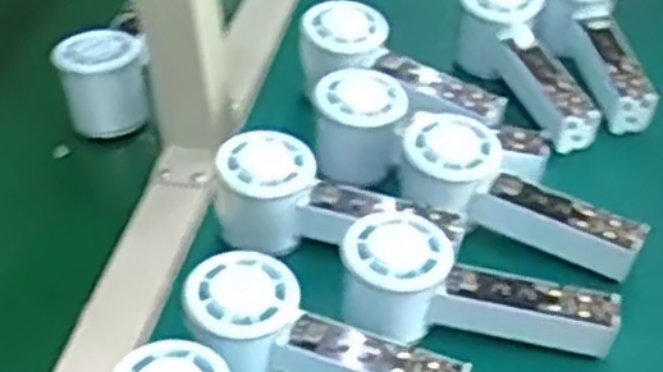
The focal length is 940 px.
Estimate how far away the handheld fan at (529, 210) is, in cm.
57.4
